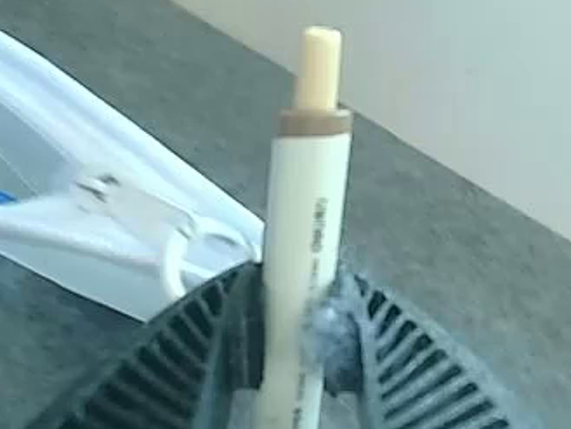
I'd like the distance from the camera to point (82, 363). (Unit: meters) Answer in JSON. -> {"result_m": 0.333}
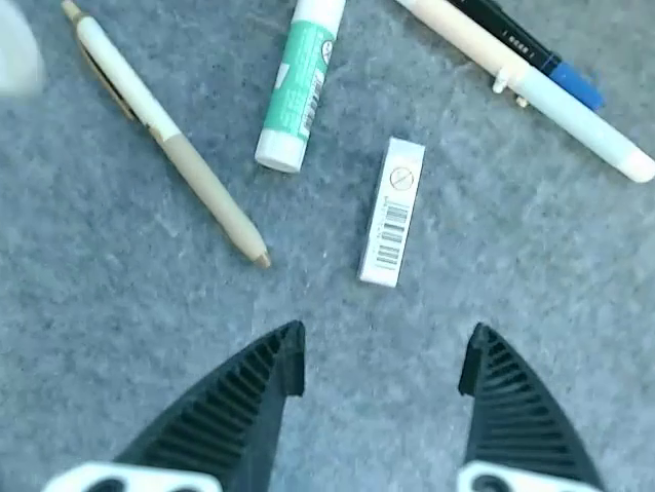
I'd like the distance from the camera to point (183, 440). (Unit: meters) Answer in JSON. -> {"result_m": 0.085}
